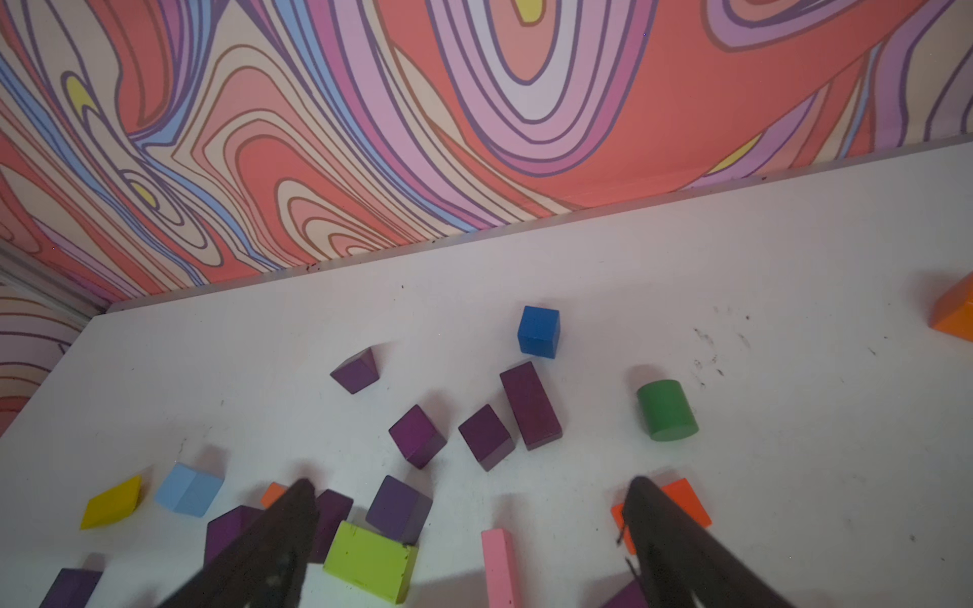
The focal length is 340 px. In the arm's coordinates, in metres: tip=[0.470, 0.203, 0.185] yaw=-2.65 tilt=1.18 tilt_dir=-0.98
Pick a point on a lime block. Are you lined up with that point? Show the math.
Lime block: pixel (368, 558)
Going straight down, the gripper lands at: (535, 564)
Error right in the image ≈ -0.114 m
Error up in the image ≈ 0.003 m
Image right, in the arm's axes = (cos(yaw), sin(yaw)) = (cos(-2.65), sin(-2.65)) = (-0.882, -0.472)
Image up, in the arm's axes = (-sin(yaw), cos(yaw)) = (0.472, -0.882)
Move = error right × image right + error up × image up = -0.114 × (-0.882, -0.472) + 0.003 × (0.472, -0.882) = (0.102, 0.051) m
New position = tip + move = (0.470, 0.203) + (0.102, 0.051) = (0.572, 0.254) m
Length of the move = √(0.102² + 0.051²) = 0.114 m
Lined up (within 0.02 m)? 0.114 ≥ 0.02, so no
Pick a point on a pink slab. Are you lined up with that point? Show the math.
Pink slab: pixel (497, 563)
Going straight down, the gripper lands at: (535, 564)
Error right in the image ≈ -0.020 m
Error up in the image ≈ -0.002 m
Image right, in the arm's axes = (cos(yaw), sin(yaw)) = (cos(-2.65), sin(-2.65)) = (-0.882, -0.472)
Image up, in the arm's axes = (-sin(yaw), cos(yaw)) = (0.472, -0.882)
Move = error right × image right + error up × image up = -0.020 × (-0.882, -0.472) + (-0.002) × (0.472, -0.882) = (0.017, 0.011) m
New position = tip + move = (0.470, 0.203) + (0.017, 0.011) = (0.487, 0.214) m
Length of the move = √(0.017² + 0.011²) = 0.02025 m
Lined up (within 0.02 m)? 0.02025 ≥ 0.02, so no
